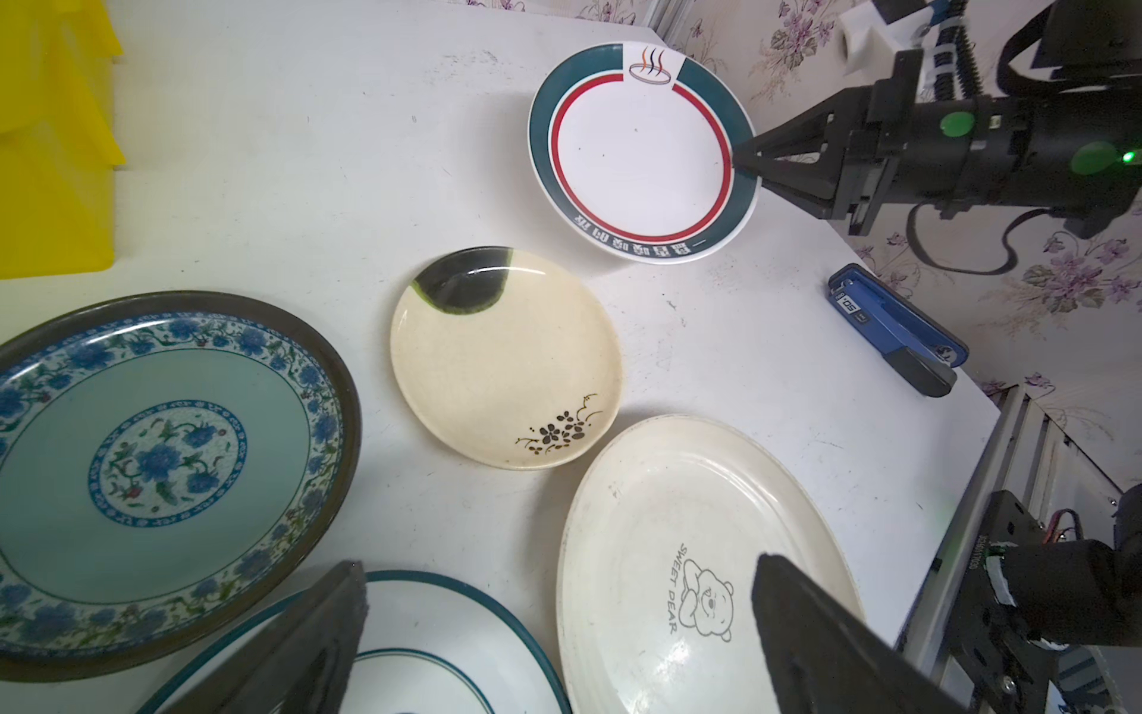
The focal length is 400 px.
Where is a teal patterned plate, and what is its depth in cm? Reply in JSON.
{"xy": [180, 410], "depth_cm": 19.0}
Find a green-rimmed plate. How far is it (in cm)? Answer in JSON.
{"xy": [636, 125], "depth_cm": 32.0}
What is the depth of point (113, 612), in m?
0.15
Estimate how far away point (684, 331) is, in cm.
34.5
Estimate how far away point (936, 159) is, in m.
0.24
